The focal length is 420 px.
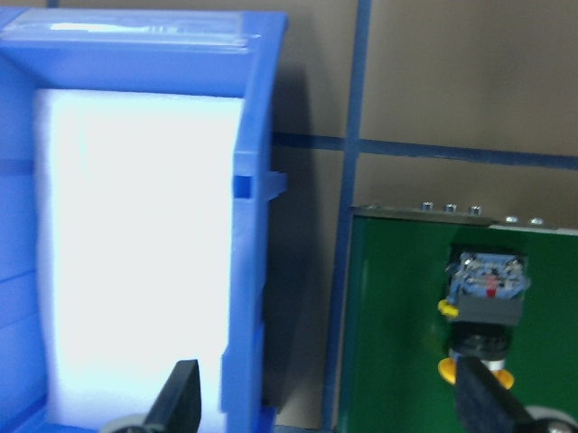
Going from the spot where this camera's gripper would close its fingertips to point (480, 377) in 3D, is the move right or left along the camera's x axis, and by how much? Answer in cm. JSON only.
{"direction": "right", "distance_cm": 4.6}

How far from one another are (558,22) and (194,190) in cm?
28.3

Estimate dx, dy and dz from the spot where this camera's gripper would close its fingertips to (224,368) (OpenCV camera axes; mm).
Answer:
(-45, 16, 43)

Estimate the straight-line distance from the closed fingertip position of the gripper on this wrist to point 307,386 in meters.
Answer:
0.20

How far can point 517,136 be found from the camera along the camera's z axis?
0.30m

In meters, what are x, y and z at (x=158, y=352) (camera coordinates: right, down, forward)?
(-0.100, 0.102, 0.312)

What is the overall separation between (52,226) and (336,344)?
234 millimetres

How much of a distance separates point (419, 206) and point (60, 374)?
30.3cm

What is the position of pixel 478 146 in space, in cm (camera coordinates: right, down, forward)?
(13.6, -5.1, 30.6)

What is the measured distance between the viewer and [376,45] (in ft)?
1.00

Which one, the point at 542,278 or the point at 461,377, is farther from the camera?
the point at 542,278

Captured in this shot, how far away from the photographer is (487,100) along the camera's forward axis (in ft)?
0.99

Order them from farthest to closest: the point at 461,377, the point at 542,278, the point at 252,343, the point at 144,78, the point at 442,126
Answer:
the point at 442,126
the point at 144,78
the point at 542,278
the point at 252,343
the point at 461,377

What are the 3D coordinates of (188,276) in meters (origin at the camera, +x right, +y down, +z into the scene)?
(-0.076, 0.044, 0.304)

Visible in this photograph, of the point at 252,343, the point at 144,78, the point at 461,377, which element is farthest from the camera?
the point at 144,78

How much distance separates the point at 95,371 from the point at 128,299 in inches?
2.52

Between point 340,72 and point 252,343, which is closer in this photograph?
point 252,343

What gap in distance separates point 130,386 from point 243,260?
191 millimetres

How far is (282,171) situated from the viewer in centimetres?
32.0

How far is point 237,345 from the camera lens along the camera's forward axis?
0.20 metres

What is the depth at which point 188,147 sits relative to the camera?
29.6cm

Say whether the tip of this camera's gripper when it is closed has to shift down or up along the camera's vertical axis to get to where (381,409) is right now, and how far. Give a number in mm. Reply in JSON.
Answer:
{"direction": "down", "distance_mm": 64}

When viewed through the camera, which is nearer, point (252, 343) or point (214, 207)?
point (252, 343)

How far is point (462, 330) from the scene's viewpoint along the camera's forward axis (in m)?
0.25

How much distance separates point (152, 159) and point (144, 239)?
0.06m

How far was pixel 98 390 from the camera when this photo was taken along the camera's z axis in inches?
12.54

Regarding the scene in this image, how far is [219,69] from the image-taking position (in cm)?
26.7
